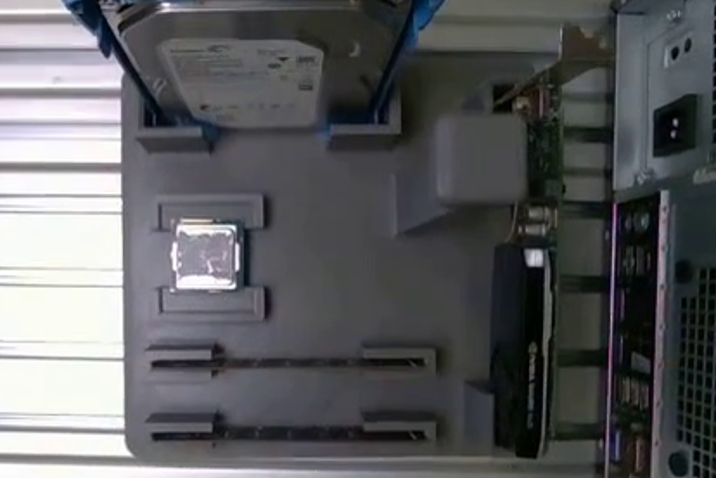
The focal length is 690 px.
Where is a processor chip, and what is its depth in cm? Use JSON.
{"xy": [206, 265], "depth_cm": 34.6}
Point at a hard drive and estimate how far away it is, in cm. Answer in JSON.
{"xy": [244, 37], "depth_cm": 23.3}
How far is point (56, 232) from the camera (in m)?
0.366
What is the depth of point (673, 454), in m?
0.291
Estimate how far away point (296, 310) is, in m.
0.357
